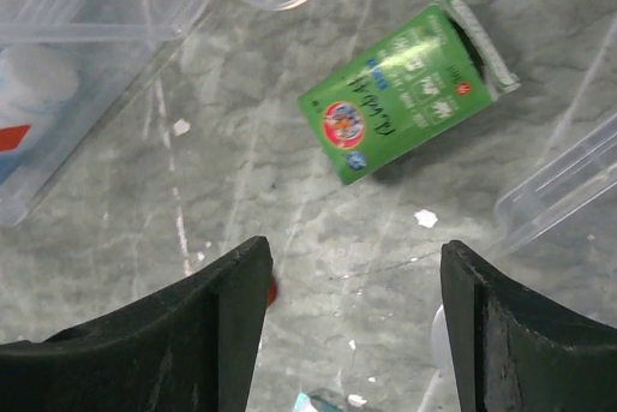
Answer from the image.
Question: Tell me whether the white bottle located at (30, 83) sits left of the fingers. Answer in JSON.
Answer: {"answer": true}

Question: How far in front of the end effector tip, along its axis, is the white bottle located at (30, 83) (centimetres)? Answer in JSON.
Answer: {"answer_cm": 6.9}

